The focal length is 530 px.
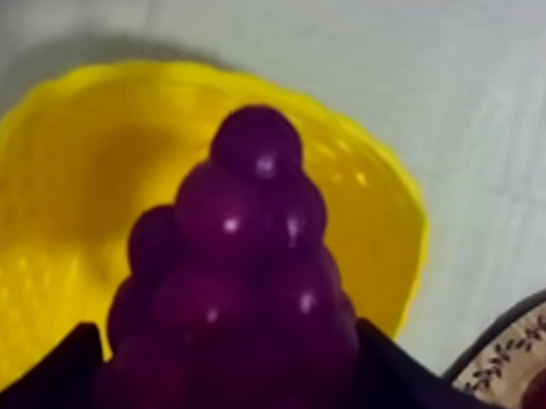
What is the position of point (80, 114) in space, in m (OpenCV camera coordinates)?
(-0.095, -0.046, 0.248)

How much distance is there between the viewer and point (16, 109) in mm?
189

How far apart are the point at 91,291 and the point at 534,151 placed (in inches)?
12.59

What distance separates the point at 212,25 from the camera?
306 millimetres

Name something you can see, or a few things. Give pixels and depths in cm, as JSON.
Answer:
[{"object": "woven yellow basket", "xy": [26, 256], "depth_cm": 26.1}]

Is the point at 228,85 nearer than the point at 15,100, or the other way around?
the point at 228,85

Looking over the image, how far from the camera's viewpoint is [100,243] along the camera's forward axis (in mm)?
307

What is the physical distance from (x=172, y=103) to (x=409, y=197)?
0.126m

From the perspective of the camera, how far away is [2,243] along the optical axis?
22.6cm

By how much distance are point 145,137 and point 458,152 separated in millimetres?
204

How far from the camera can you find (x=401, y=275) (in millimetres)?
229

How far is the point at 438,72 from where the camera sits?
33.0 centimetres

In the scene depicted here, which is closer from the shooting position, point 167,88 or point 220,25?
point 167,88

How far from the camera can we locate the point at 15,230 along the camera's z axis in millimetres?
238

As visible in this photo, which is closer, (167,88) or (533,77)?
(167,88)

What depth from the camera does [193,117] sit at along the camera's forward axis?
29.1cm

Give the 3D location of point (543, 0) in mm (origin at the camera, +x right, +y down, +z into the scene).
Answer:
(209, -153, 337)

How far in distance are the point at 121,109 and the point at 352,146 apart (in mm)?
124
